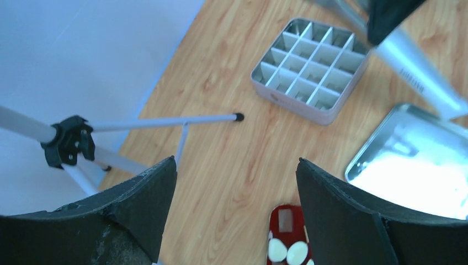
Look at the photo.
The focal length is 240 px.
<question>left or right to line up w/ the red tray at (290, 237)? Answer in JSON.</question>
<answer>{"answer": "right"}</answer>
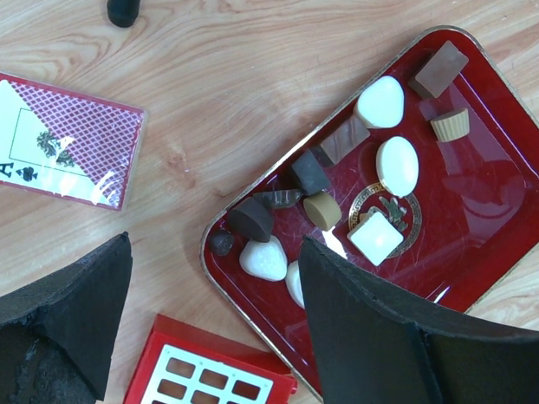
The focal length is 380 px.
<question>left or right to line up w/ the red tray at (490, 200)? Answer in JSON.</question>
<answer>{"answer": "right"}</answer>
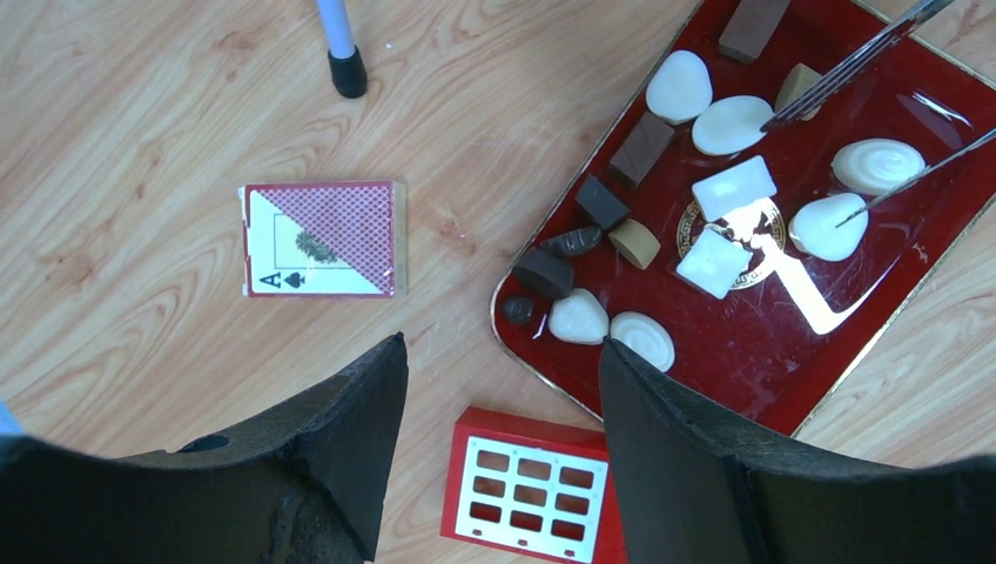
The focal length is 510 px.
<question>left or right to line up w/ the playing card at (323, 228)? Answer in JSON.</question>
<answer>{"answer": "left"}</answer>
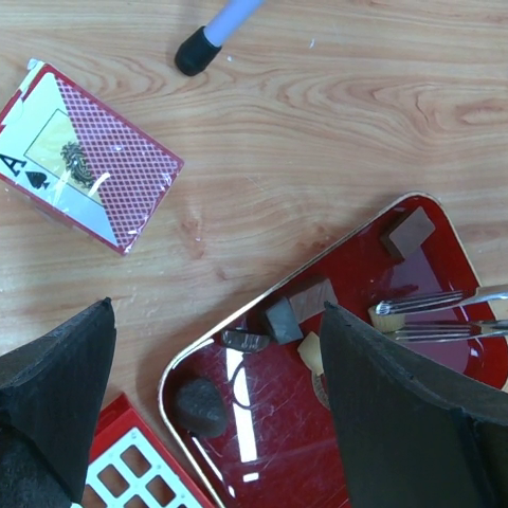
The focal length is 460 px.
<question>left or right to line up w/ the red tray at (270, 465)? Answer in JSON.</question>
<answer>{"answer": "right"}</answer>
